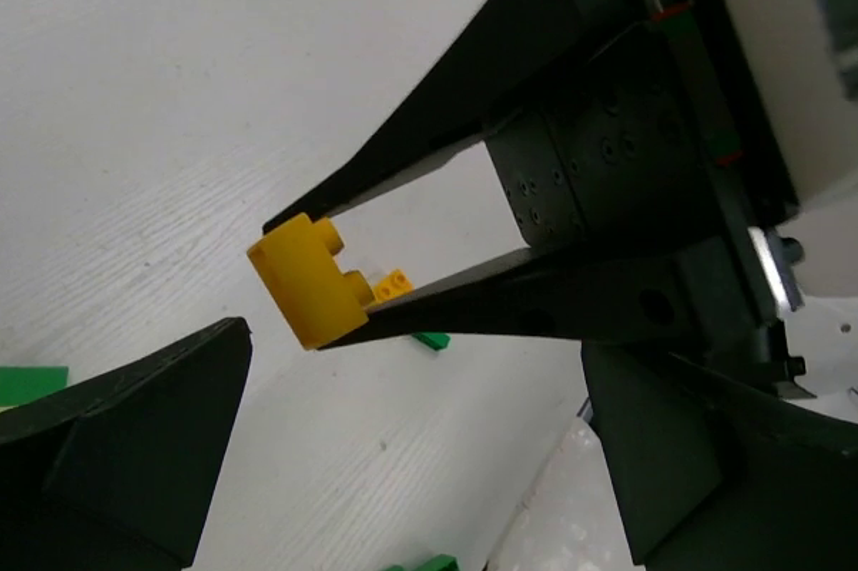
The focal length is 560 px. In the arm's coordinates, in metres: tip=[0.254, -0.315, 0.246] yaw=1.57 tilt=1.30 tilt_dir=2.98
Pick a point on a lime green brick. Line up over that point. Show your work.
Lime green brick: at (12, 385)
Spot straight below the gripper: (411, 329)
Error right in the image ≈ -0.112 m
Error up in the image ≈ 0.005 m (measured parallel to the ground, though from here the point appears below the landing spot)
Image right, in the arm's axes = (cos(yaw), sin(yaw)) = (cos(1.57), sin(1.57)) = (0.001, 1.000)
Image up, in the arm's axes = (-sin(yaw), cos(yaw)) = (-1.000, 0.001)
Move = error right × image right + error up × image up = -0.112 × (0.001, 1.000) + 0.005 × (-1.000, 0.001) = (-0.005, -0.112) m
Target = tip + move = (0.254, -0.315) + (-0.005, -0.112) = (0.249, -0.427) m
Length of the move = √((-0.005)² + (-0.112)²) = 0.112 m
Lined up before the move (within 0.02 m)? 0.112 ≥ 0.02, so no
